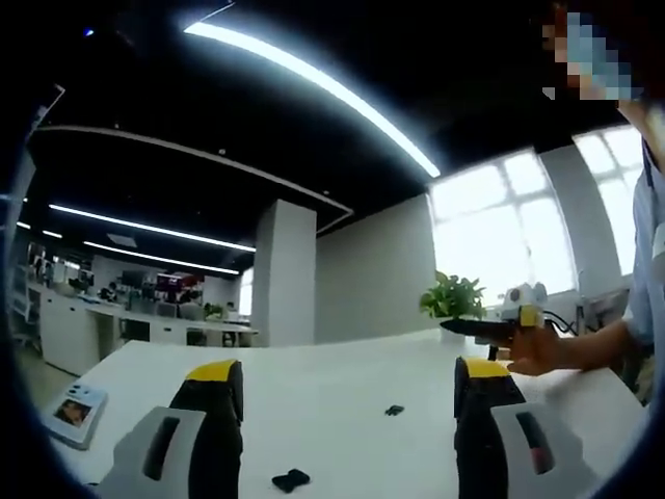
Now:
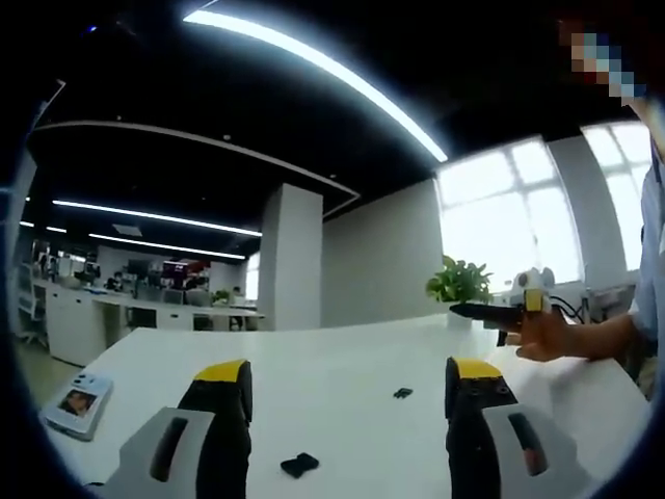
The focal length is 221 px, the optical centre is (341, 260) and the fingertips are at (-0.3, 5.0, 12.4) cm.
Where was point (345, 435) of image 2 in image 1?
[337, 450]
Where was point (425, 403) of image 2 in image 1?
[419, 418]
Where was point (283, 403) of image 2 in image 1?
[276, 418]
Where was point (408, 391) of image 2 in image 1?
[400, 408]
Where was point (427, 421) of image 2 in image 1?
[421, 435]
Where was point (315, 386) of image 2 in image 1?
[308, 402]
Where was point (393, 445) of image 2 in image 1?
[385, 460]
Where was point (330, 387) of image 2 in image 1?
[323, 403]
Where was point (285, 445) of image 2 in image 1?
[278, 461]
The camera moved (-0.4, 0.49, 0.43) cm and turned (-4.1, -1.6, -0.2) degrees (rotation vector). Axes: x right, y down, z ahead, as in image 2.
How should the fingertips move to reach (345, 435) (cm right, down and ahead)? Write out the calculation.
Same point in image 1: (337, 450)
Lens distortion: too large to triangulate
Estimated depth ≈ 17.4 cm
Right of the camera ≈ 0.4 cm
Down from the camera ≈ 18.0 cm
From the fingertips = (right, down, depth) - fingertips = (0.4, 18.0, 17.4) - (-0.3, 5.0, 12.4) = (0.7, 13.0, 5.0) cm
Is that point where the fingertips would close? no
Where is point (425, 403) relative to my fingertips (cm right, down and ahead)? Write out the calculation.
Same point in image 1: (419, 418)
Lens distortion: too large to triangulate
Estimated depth ≈ 23.3 cm
Right of the camera ≈ 11.3 cm
Down from the camera ≈ 19.2 cm
From the fingertips = (right, down, depth) - fingertips = (11.3, 19.2, 23.3) - (-0.3, 5.0, 12.4) = (11.6, 14.2, 10.9) cm
Is that point where the fingertips would close? no
